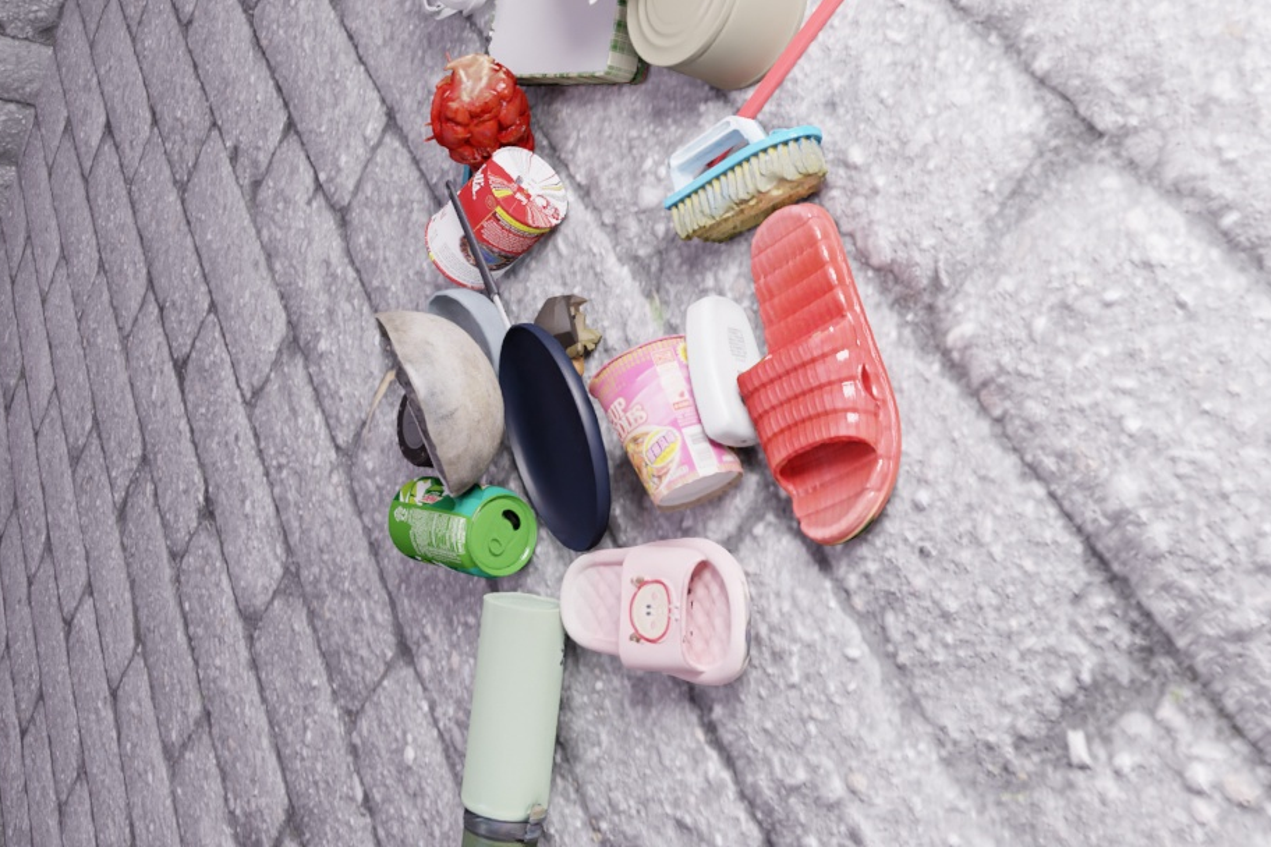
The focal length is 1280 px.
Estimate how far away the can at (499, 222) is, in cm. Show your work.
Edges: (441, 274), (550, 165)
Actual span parallel to the image plane ≈ 14.4 cm
Span in pixels = √((550 − 441)² + (274 − 165)²) = 154 px
Distance from the camera = focal length × actual span / span in pixels = 1280 × 14.4 / 154 = 119.7 cm
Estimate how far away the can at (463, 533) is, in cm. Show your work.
Edges: (388, 517), (538, 538)
Actual span parallel to the image plane ≈ 14.1 cm
Span in pixels = √((538 − 388)² + (538 − 517)²) = 151 px
Distance from the camera = focal length × actual span / span in pixels = 1280 × 14.1 / 151 = 119.5 cm
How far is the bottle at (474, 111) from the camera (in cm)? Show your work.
Edges: (476, 52), (476, 170)
Actual span parallel to the image plane ≈ 11.0 cm
Span in pixels = 170 − 52 = 118 px
Distance from the camera = focal length × actual span / span in pixels = 1280 × 11.0 / 118 = 119.3 cm
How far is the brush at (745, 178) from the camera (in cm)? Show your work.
Edges: (669, 213), (818, 128)
Actual span parallel to the image plane ≈ 12.7 cm
Span in pixels = √((818 − 669)² + (213 − 128)²) = 172 px
Distance from the camera = focal length × actual span / span in pixels = 1280 × 12.7 / 172 = 94.5 cm
